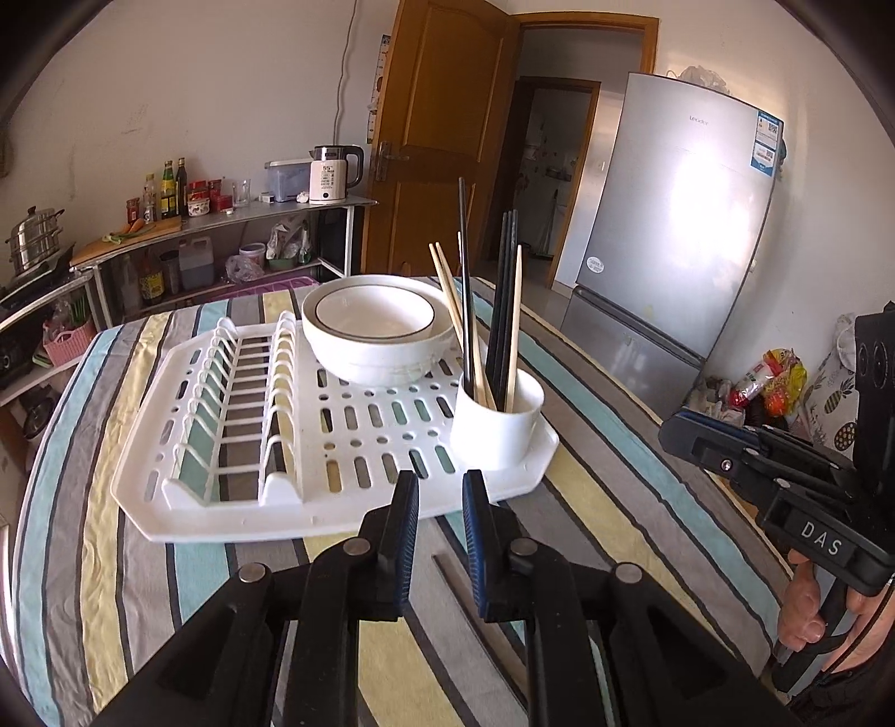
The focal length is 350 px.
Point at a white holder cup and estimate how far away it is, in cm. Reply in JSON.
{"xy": [492, 440], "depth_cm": 25.5}
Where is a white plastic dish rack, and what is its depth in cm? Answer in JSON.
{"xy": [216, 463], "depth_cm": 23.4}
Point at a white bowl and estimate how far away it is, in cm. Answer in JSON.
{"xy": [390, 362], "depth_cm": 28.5}
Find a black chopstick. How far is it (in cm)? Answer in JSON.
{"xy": [467, 298], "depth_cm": 26.2}
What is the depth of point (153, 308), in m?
1.032
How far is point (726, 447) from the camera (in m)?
0.113
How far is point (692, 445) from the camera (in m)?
0.129
